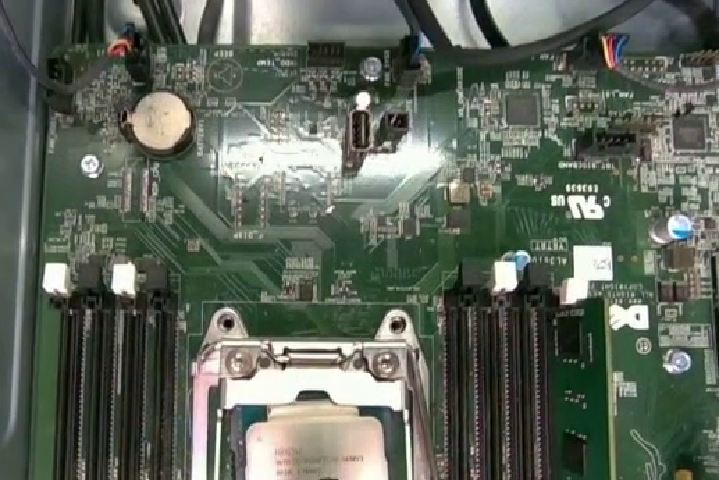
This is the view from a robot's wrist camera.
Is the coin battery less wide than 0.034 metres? Yep.
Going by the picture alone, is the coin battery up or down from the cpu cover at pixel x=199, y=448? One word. Up.
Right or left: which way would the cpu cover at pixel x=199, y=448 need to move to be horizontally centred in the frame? Right.
